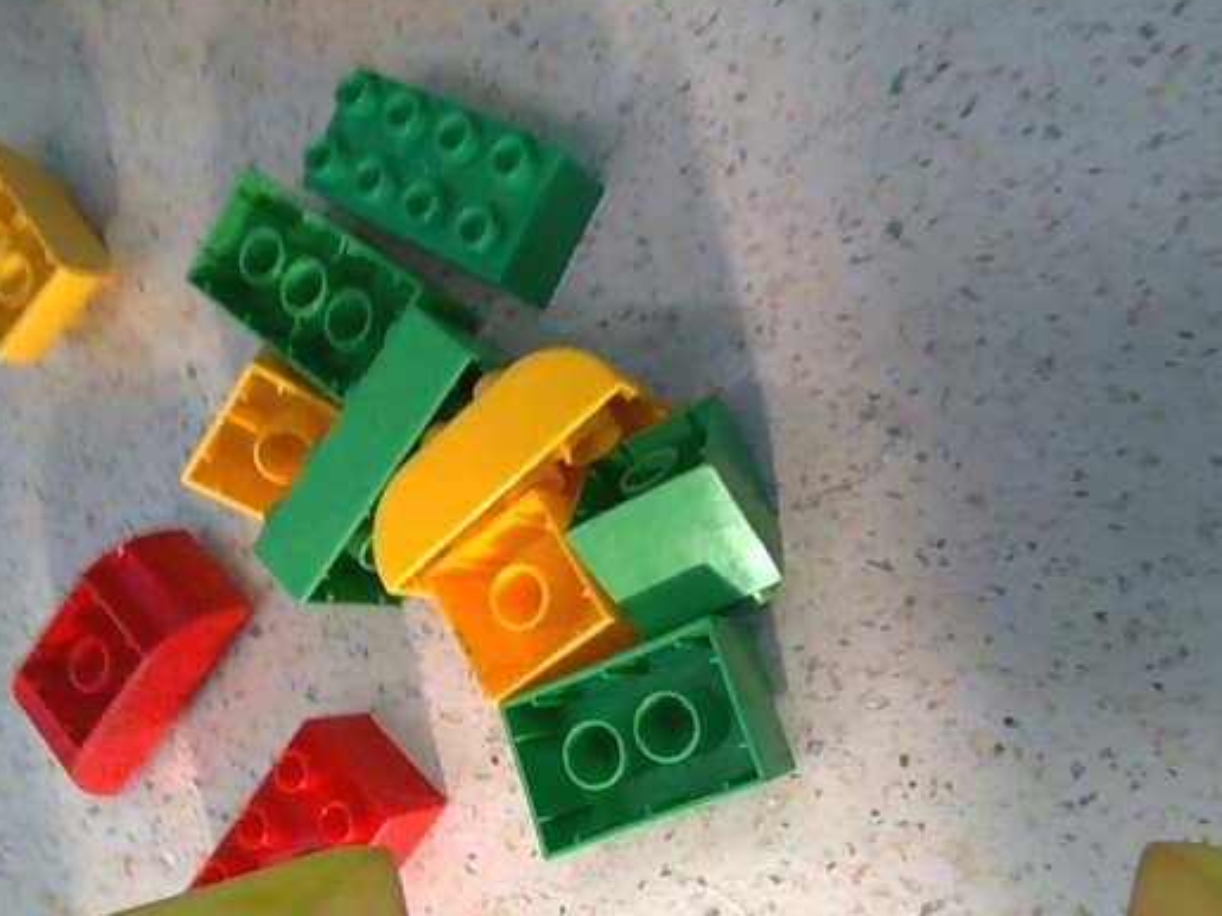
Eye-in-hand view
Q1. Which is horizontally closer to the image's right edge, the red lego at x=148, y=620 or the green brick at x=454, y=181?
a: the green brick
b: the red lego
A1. a: the green brick

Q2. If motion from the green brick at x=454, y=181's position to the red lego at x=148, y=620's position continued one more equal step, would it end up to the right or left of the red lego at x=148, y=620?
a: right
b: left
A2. b: left

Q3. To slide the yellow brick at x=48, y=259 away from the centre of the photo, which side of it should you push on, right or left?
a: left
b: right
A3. b: right

